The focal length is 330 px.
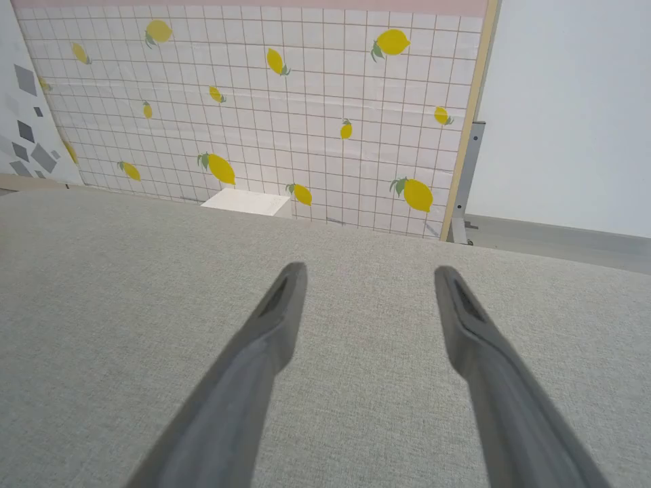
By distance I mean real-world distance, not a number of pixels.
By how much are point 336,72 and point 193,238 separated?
1.913 feet

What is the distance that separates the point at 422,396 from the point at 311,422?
8.0 cm

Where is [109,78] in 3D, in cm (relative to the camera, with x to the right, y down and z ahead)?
(-61.4, -47.2, 99.3)

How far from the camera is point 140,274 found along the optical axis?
359mm

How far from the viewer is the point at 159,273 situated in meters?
0.359

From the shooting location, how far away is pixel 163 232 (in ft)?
1.425

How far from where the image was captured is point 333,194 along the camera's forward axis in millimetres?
978

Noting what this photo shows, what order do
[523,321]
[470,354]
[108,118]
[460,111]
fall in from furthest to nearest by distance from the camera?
[108,118], [460,111], [523,321], [470,354]

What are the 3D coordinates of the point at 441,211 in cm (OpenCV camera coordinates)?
(32.1, -8.9, 89.8)

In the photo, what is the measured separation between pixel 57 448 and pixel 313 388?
6.39 inches

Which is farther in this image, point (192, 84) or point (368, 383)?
point (192, 84)

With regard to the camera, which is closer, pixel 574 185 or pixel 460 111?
pixel 460 111

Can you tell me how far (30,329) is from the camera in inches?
11.70

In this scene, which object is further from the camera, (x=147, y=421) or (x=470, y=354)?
(x=147, y=421)

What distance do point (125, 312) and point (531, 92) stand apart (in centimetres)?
101.1

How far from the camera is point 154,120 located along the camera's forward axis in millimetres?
1023

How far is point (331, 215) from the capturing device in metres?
1.009

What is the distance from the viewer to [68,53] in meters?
0.986

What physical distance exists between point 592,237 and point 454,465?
3.650ft

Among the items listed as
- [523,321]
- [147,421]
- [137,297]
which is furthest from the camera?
[137,297]

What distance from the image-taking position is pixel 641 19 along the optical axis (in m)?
0.676

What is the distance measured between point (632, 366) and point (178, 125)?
1.112m

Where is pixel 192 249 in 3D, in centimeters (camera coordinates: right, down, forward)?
(-15.0, 0.7, 39.8)
